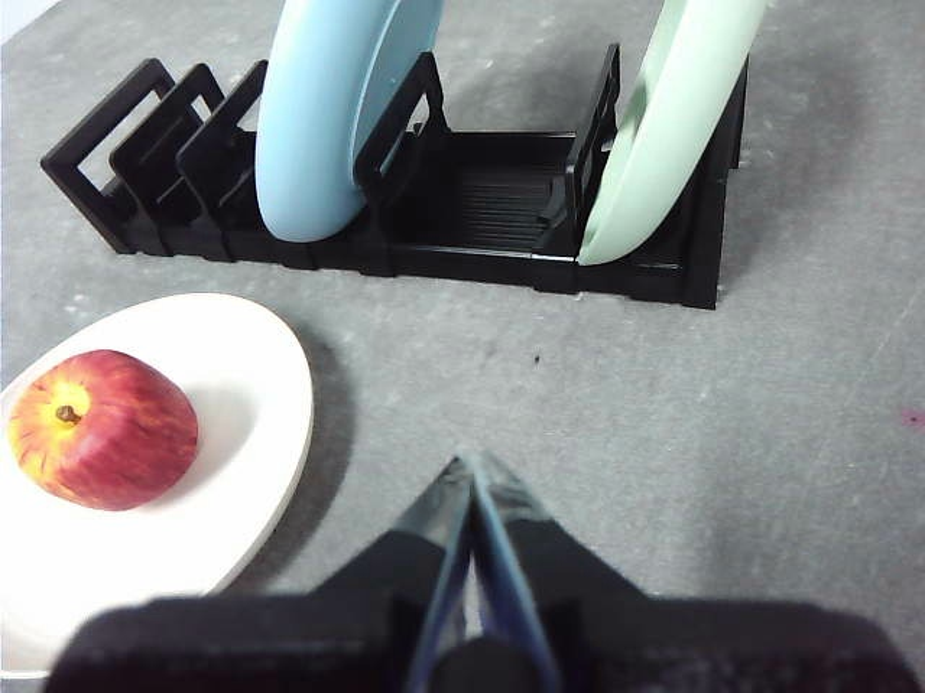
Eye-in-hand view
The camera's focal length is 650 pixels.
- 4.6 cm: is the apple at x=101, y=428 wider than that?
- yes
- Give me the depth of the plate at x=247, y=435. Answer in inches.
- 13.1 in
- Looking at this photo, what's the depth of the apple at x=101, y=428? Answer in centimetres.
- 27.0 cm
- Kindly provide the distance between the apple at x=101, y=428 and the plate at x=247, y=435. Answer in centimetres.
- 7.4 cm
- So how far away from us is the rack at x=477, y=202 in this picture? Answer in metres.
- 0.403 m
